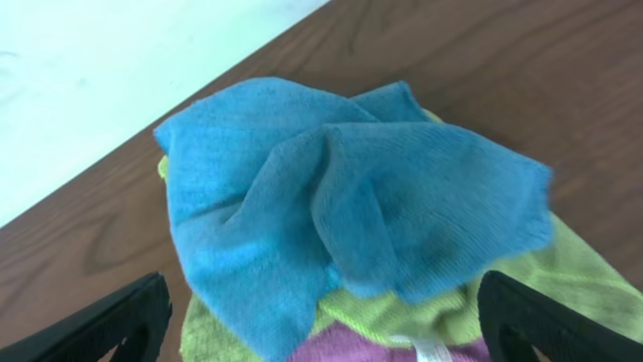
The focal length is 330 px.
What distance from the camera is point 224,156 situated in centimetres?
20.6

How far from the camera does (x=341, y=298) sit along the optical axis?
0.154 metres

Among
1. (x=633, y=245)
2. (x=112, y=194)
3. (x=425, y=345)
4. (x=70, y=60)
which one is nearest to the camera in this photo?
(x=425, y=345)

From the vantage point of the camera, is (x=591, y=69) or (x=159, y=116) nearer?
(x=591, y=69)

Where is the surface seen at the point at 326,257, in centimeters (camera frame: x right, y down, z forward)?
(0.4, 3.9, 16.2)

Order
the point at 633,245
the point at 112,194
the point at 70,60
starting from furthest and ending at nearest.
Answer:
the point at 112,194
the point at 70,60
the point at 633,245

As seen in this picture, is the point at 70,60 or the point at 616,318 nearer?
the point at 616,318

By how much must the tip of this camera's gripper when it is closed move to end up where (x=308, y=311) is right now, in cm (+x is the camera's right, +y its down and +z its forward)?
(-0.4, 2.7, 5.9)

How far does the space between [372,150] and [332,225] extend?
1.70 inches

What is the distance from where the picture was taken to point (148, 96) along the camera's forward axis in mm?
296

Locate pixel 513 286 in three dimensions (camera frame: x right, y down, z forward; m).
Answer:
(0.048, 0.026, 0.080)

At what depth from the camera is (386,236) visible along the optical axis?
15.6 cm

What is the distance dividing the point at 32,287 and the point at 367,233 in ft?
1.025

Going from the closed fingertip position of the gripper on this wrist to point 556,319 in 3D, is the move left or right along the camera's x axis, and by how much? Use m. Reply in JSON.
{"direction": "right", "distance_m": 0.047}

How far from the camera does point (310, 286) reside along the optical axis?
15.7 centimetres

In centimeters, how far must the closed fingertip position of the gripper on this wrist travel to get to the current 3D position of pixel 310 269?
6.6

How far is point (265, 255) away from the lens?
16.6 centimetres

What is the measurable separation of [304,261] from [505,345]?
0.322 feet

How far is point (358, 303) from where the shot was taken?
15.1 cm

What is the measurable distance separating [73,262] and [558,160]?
14.73 inches

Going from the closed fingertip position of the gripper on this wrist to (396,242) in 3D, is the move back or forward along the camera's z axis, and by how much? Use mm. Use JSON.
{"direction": "forward", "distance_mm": 62}

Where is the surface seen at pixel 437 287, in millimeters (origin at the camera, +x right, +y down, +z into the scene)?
(54, 48, 147)

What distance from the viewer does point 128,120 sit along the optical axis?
30.4cm

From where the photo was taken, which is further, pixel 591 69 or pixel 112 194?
pixel 112 194

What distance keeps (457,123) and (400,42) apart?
80 mm

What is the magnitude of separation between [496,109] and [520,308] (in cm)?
17.6

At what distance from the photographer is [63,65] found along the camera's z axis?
0.251 meters
